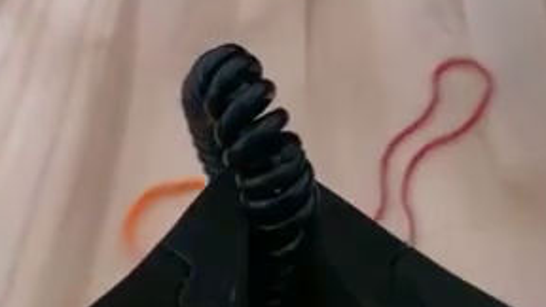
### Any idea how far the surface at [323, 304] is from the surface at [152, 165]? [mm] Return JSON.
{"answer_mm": 281}

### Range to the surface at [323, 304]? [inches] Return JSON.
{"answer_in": 3.1}

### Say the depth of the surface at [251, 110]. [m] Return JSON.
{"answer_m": 0.092}

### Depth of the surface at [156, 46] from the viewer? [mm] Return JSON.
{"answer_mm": 406}

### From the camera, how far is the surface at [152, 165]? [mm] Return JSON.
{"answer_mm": 350}

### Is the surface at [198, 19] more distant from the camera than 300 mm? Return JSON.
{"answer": true}

